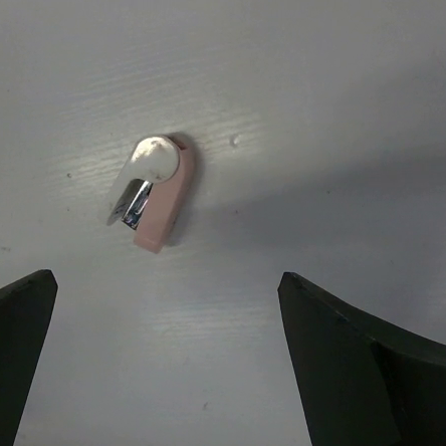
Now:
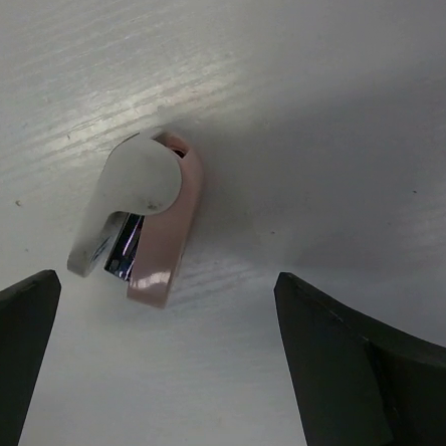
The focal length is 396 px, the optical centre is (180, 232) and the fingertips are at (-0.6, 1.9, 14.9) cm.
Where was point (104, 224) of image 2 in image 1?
[126, 187]
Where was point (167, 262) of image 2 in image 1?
[163, 221]
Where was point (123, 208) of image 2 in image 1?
[140, 176]
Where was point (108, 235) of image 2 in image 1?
[128, 196]
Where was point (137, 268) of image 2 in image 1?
[142, 223]
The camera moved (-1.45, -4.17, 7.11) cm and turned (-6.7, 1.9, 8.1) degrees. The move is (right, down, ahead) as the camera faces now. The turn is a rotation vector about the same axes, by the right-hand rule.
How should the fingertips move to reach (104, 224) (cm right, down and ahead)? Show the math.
Same point in image 1: (126, 187)
Lens distortion: small
With the camera's turn undone = (126, 187) rotated by (6.7, -1.9, -8.1) degrees = (102, 148)
Shift in y = 148 − 224 = -76 px
Pixels from centre = 148 − 232 = -84 px
Depth = (focal length × move down − pixels from centre × move ahead) ÷ shift = (396 × (-4.17) − (-84) × 7.11) ÷ (-76) = (-1651.32 − (-597.24)) ÷ (-76) = -1054.08 ÷ (-76) = 13.9 cm
Right of the camera = (x − centre x) × depth ÷ focal length = (104 − 180) × 13.9 ÷ 396 = -2.7 cm
Down from the camera = (y − centre y) × depth ÷ focal length = (224 − 232) × 13.9 ÷ 396 = -0.3 cm
From the fingertips = (right, down, depth) − fingertips = (-2.7, -0.3, 13.9) − (-0.6, 1.9, 14.9) = (-2.1, -2.2, -1.0) cm
Is that point where the fingertips would close? no
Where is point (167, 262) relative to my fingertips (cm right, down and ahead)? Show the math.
Same point in image 1: (163, 221)
Lens distortion: small
With the camera's turn undone = (163, 221) rotated by (6.7, -1.9, -8.1) degrees = (145, 178)
Shift in y = 178 − 262 = -84 px
Pixels from centre = 178 − 232 = -54 px
Depth = (focal length × move down − pixels from centre × move ahead) ÷ shift = (396 × (-4.17) − (-54) × 7.11) ÷ (-84) = (-1651.32 − (-383.94)) ÷ (-84) = -1267.38 ÷ (-84) = 15.1 cm
Right of the camera = (x − centre x) × depth ÷ focal length = (167 − 180) × 15.1 ÷ 396 = -0.5 cm
Down from the camera = (y − centre y) × depth ÷ focal length = (262 − 232) × 15.1 ÷ 396 = 1.1 cm
From the fingertips = (right, down, depth) − fingertips = (-0.5, 1.1, 15.1) − (-0.6, 1.9, 14.9) = (0.1, -0.8, 0.2) cm
Is that point where the fingertips would close? maybe
